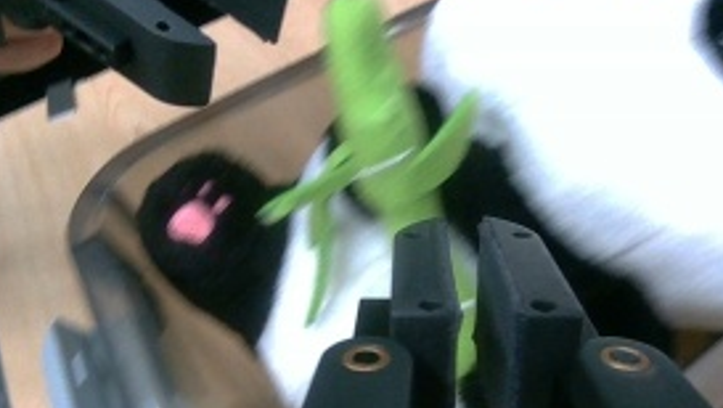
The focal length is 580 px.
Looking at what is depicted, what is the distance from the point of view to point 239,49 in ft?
1.604

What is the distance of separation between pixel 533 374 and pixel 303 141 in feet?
0.499

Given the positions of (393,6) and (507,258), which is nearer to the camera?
(507,258)

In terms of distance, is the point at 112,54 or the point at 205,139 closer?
the point at 112,54

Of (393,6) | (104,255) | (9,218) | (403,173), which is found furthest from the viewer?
(393,6)

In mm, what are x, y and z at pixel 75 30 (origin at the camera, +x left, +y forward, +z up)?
(70, 151, 43)

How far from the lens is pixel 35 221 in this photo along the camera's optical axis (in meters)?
0.390

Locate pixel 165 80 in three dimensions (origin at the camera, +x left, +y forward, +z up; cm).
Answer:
(4.8, 14.9, 3.0)

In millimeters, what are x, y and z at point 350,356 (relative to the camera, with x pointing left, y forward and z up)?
(1, 69, -18)

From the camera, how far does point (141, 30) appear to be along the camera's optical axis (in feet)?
0.465

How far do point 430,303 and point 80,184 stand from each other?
390 millimetres

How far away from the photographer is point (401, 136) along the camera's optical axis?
14.0 cm

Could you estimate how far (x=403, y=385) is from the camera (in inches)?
2.46

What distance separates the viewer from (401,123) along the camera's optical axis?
5.45 inches

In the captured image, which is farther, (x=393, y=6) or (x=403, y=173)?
(x=393, y=6)

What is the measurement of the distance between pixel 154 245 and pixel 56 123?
34.5 centimetres

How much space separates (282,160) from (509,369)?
145mm

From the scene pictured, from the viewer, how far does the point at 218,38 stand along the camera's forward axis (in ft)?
1.664

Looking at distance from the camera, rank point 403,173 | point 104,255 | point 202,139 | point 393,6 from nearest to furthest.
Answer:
point 403,173
point 104,255
point 202,139
point 393,6

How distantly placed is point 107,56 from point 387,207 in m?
0.080

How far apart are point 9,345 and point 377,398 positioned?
0.329 m

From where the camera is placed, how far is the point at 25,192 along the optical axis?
414mm

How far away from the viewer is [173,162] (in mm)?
191
